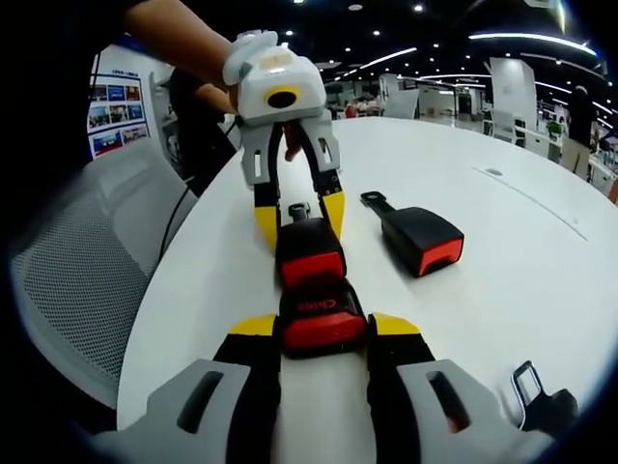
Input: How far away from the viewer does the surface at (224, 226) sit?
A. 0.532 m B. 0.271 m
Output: B
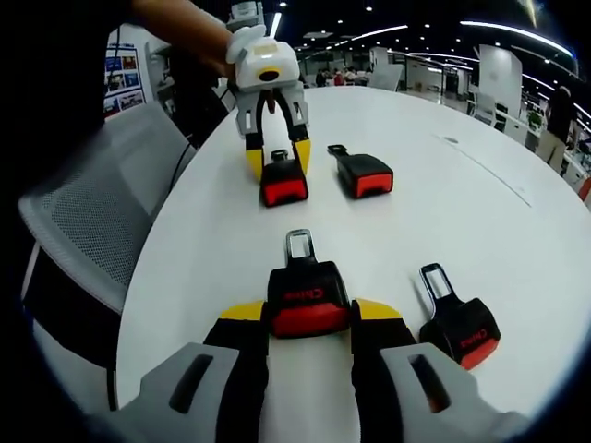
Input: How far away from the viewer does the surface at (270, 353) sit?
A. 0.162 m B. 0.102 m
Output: B
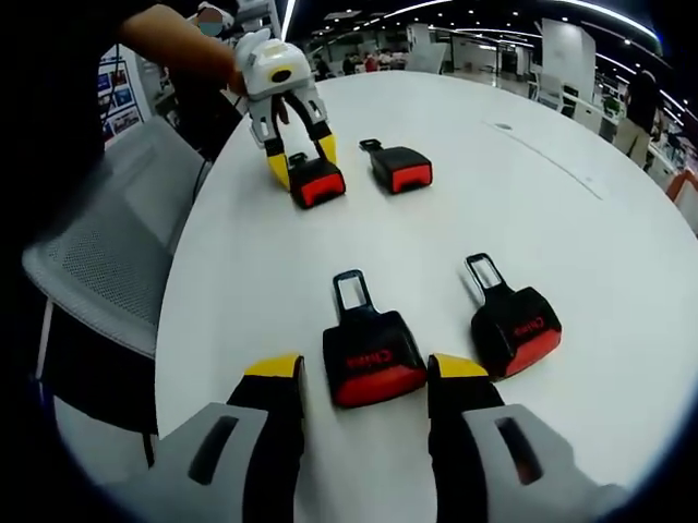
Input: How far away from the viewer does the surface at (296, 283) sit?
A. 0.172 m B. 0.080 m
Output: A
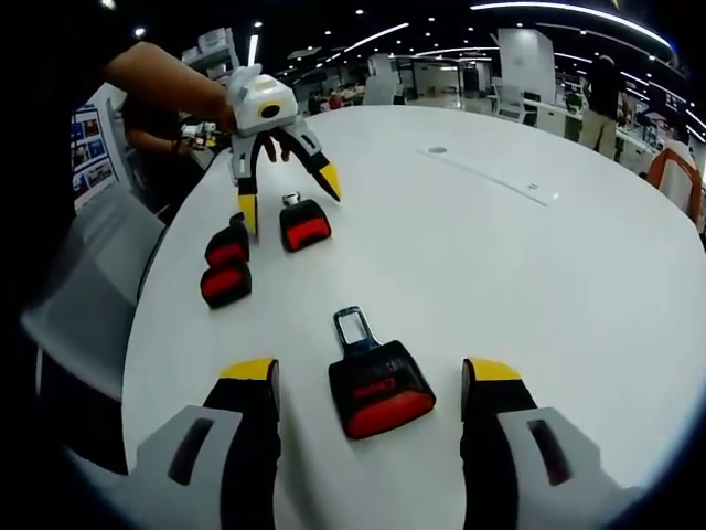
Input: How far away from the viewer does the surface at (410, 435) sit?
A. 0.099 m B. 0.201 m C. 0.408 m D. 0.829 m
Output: A
